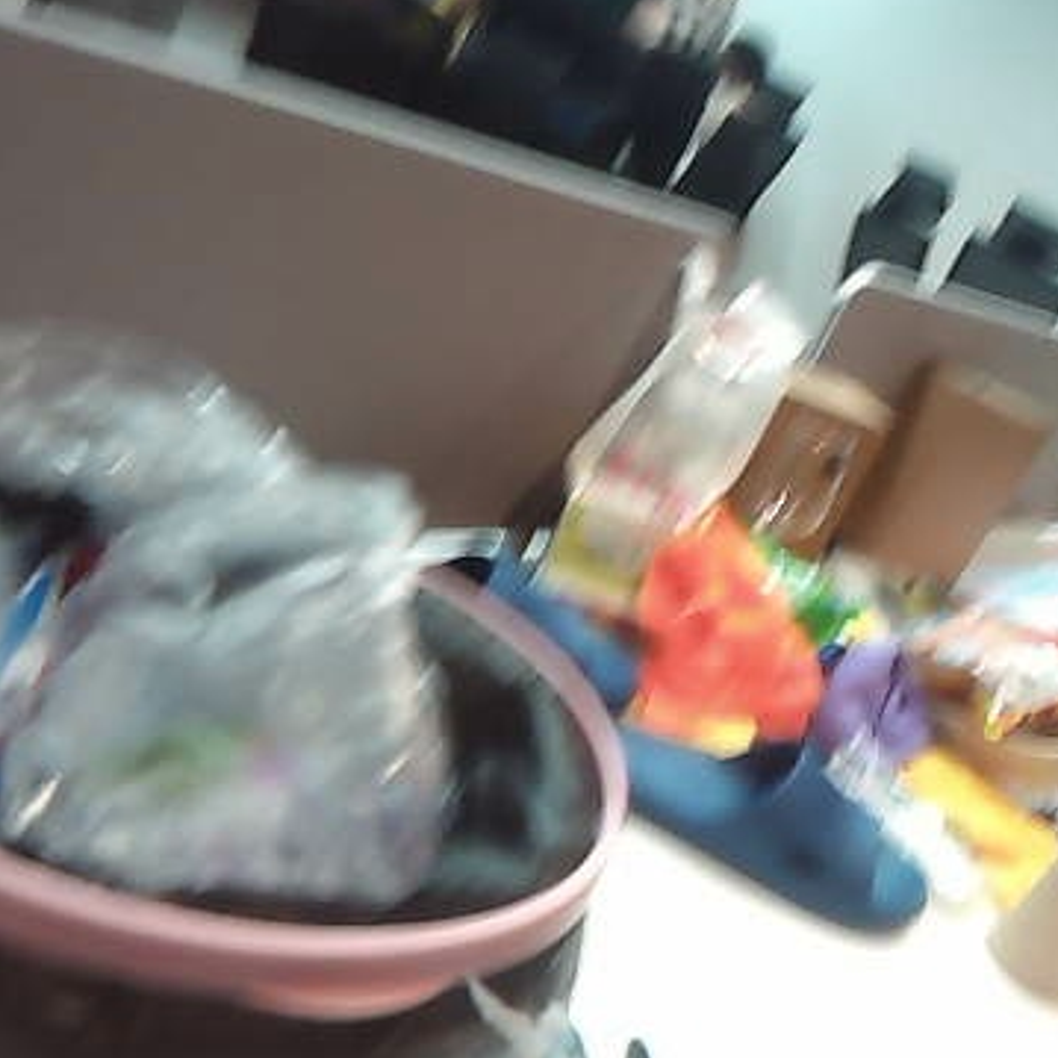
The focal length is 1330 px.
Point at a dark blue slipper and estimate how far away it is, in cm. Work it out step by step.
Position in the image: (764, 811)
Edge pixels: (642, 732), (927, 897)
Span in pixels = √((927 − 642)² + (897 − 732)²) = 329 px
Actual span ≈ 23.4 cm
Distance from the camera = focal length × actual span ÷ span in pixels = 1330 × 23.4 ÷ 329 = 94.6 cm
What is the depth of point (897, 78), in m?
5.04
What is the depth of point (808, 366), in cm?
132.8
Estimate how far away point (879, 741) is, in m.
1.11
